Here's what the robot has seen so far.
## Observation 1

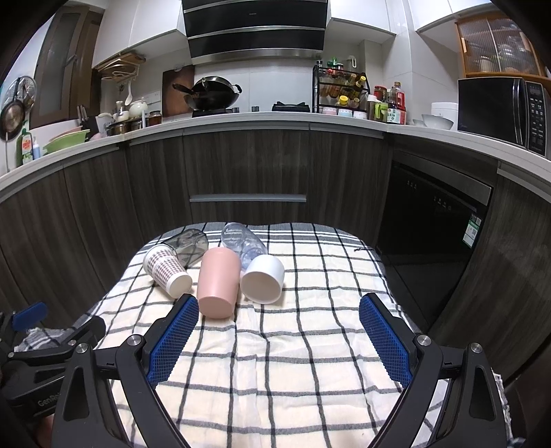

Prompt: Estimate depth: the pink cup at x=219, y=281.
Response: 0.303 m

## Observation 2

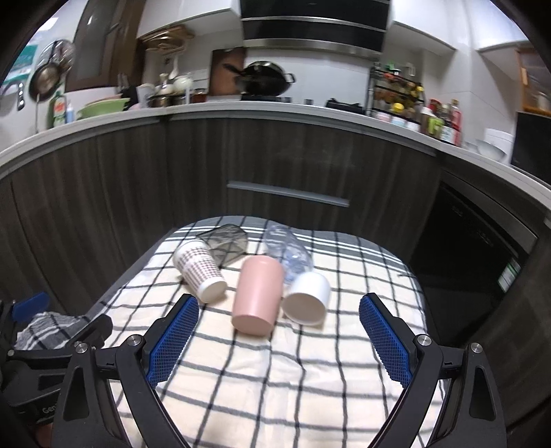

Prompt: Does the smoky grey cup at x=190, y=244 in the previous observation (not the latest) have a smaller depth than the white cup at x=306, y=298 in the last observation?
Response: nope

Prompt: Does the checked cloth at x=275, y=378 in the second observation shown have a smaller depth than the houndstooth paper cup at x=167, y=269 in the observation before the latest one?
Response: yep

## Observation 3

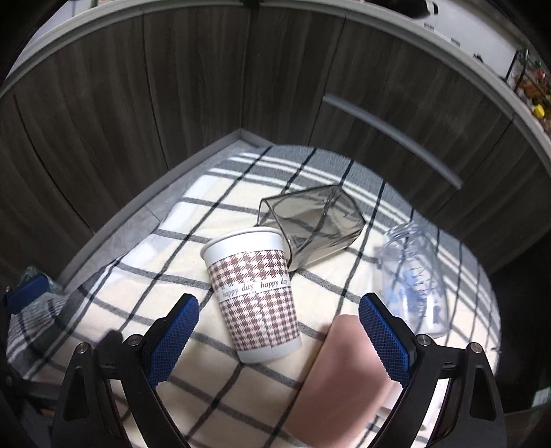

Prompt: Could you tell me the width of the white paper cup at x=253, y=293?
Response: 0.057 m

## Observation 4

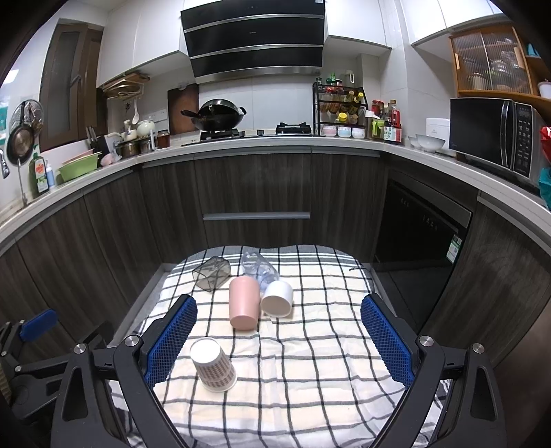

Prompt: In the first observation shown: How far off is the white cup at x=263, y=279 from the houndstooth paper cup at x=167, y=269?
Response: 0.168 m

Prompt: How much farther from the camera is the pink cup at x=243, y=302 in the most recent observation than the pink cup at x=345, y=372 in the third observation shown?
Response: 0.298 m

